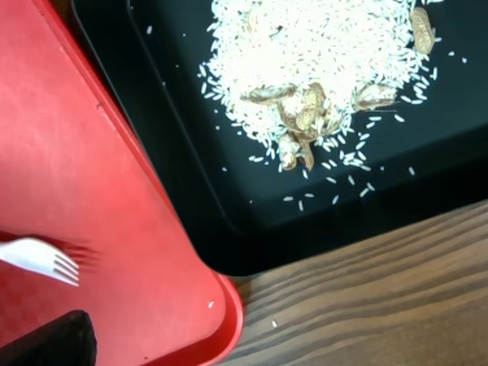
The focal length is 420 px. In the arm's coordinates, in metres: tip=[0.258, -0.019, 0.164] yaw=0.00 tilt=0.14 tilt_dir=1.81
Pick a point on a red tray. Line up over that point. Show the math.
Red tray: at (33, 170)
Where the gripper would land: (306, 154)
Offset right in the picture ≈ -0.180 m
Offset up in the picture ≈ -0.015 m
Picture right, in the arm's axes = (cos(yaw), sin(yaw)) = (cos(0.00), sin(0.00)) = (1.000, 0.000)
Picture up, in the arm's axes = (-sin(yaw), cos(yaw)) = (0.000, 1.000)
Move = offset right * picture right + offset up * picture up = -0.180 * (1.000, 0.000) + (-0.015) * (0.000, 1.000) = (-0.180, -0.015) m
Target = tip + move = (0.258, -0.019) + (-0.180, -0.015) = (0.078, -0.034) m
Distance to move = sqrt((-0.180)^2 + (-0.015)^2) = 0.181 m
Lined up before moving (within 0.02 m)? 0.181 >= 0.02, so no
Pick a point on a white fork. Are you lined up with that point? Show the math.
White fork: at (27, 252)
Where the gripper would land: (306, 154)
Offset right in the picture ≈ -0.192 m
Offset up in the picture ≈ -0.073 m
Picture right, in the arm's axes = (cos(yaw), sin(yaw)) = (cos(0.00), sin(0.00)) = (1.000, 0.000)
Picture up, in the arm's axes = (-sin(yaw), cos(yaw)) = (0.000, 1.000)
Move = offset right * picture right + offset up * picture up = -0.192 * (1.000, 0.000) + (-0.073) * (0.000, 1.000) = (-0.192, -0.073) m
Target = tip + move = (0.258, -0.019) + (-0.192, -0.073) = (0.066, -0.092) m
Distance to move = sqrt((-0.192)^2 + (-0.073)^2) = 0.205 m
Lined up (within 0.02 m)? 0.205 >= 0.02, so no
